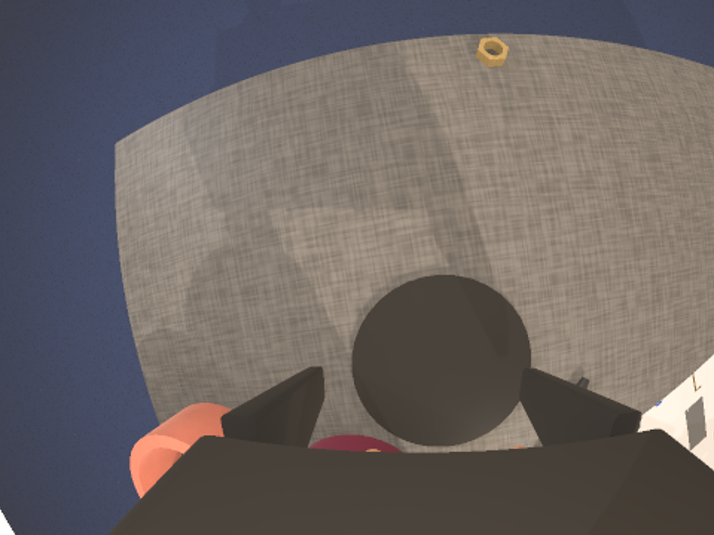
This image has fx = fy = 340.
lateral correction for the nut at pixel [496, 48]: right
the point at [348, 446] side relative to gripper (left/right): left
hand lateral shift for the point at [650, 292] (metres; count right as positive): 0.141
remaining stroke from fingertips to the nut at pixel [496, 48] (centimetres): 2.7
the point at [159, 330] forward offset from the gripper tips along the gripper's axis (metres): 0.028
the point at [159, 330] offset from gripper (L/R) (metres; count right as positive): -0.167
